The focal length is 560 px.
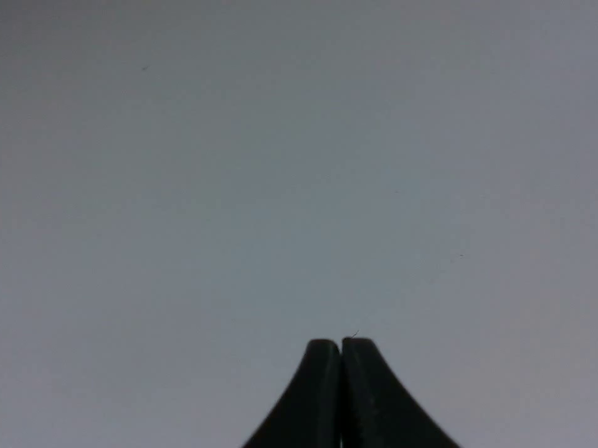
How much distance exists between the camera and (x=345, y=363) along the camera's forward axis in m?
0.101

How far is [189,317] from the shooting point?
12.92 inches

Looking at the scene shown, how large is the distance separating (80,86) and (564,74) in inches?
11.64

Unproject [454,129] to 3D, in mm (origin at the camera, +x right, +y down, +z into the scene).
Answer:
(93, -57, 335)

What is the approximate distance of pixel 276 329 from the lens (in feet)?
1.059

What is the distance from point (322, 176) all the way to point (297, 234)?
3.8 cm

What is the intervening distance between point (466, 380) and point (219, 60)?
0.241 m

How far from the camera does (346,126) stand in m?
0.341

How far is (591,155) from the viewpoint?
325mm

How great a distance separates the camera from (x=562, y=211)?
0.320m

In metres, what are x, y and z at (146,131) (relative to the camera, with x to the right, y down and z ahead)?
(-0.093, -0.057, 0.352)

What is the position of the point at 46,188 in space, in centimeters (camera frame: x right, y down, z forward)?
(-15.2, -2.2, 35.0)

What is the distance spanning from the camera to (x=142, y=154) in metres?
0.349

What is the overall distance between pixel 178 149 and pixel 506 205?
198 millimetres

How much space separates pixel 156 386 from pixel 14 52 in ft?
0.752

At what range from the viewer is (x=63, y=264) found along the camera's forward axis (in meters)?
0.340

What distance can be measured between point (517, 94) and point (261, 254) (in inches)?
7.11

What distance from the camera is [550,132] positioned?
329 millimetres
